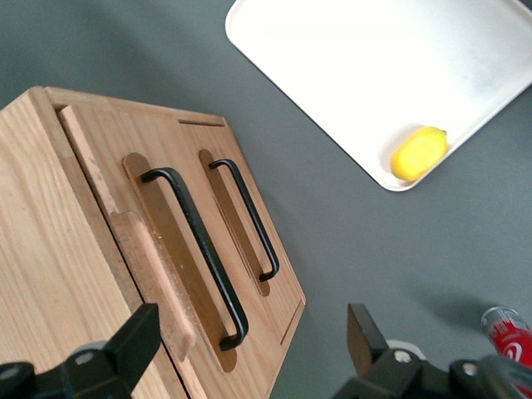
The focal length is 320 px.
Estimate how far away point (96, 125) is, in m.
0.251
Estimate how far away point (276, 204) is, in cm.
53.7
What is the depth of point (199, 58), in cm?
52.6
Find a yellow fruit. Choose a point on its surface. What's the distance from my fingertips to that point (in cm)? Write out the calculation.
Where the fingertips would meet: at (249, 309), depth ≈ 15.5 cm
Yellow fruit: at (424, 149), depth ≈ 41.2 cm
Forward = object depth - fingertip depth = 41.2 - 15.5 = 25.7 cm
Right of the fingertips ≈ 20.9 cm
Down from the fingertips ≈ -11.9 cm
Straight-line distance = sqrt(forward^2 + right^2 + down^2) = sqrt(25.7^2 + 20.9^2 + (-11.9)^2) = 35.2 cm
